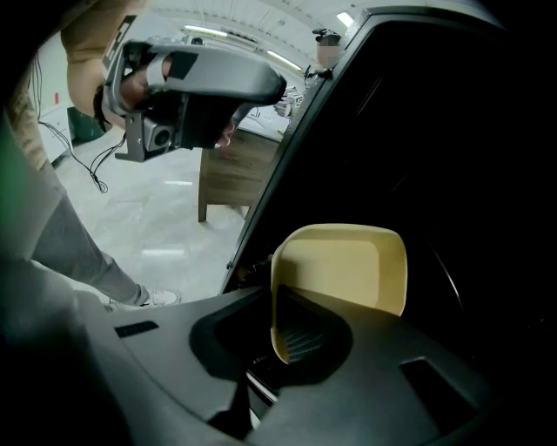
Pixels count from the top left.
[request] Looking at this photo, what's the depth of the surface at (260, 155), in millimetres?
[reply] I'd say 747 millimetres.
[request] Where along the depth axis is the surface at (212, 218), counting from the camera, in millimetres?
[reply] Maybe 1059 millimetres.
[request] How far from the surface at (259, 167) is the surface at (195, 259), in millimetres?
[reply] That's roughly 748 millimetres.
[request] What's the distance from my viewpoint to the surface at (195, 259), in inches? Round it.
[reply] Roughly 31 inches.
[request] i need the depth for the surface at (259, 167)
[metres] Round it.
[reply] Roughly 0.82 metres from the viewpoint.
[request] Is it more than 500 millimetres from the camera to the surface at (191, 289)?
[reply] Yes.
